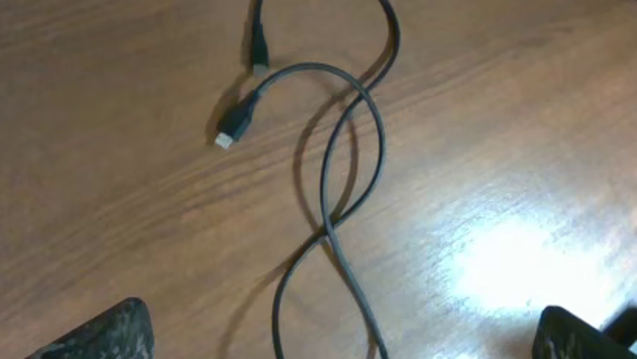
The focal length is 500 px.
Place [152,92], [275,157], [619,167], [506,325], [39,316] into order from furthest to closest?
[619,167] → [506,325] → [275,157] → [152,92] → [39,316]

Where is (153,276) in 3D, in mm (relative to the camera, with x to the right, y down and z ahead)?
(-123, 72, 391)

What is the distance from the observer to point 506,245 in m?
0.498

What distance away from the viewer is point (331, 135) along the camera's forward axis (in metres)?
0.450

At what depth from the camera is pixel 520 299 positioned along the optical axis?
1.627 ft

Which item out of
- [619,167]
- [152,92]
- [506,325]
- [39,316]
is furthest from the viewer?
[619,167]

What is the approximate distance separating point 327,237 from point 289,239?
0.033 meters

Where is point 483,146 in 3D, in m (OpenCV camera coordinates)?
(0.169, -0.034, 0.503)

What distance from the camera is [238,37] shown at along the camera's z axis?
433 mm

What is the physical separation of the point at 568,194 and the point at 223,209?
14.54 inches

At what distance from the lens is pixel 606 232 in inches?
21.44

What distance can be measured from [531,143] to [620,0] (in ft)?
0.840

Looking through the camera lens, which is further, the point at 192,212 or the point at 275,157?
the point at 275,157

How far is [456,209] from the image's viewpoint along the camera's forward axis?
1.587 ft

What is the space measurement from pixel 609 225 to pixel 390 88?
30.3 cm

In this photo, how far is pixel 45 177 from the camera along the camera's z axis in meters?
0.375

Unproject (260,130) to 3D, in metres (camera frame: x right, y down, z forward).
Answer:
(-0.049, -0.042, 0.430)

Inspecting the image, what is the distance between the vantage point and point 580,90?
21.92 inches

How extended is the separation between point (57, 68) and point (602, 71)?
569mm

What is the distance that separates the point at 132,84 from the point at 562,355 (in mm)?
383

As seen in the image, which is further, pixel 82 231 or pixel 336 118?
pixel 336 118

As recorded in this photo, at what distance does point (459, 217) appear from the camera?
48.4cm

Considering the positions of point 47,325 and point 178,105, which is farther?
point 178,105
